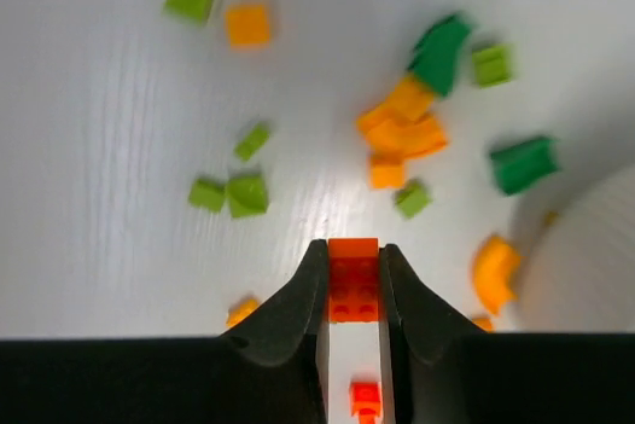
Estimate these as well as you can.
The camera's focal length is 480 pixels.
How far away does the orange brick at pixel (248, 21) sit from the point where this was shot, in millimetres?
The depth is 192 millimetres.

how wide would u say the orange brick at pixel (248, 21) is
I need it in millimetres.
It's about 17 millimetres across.

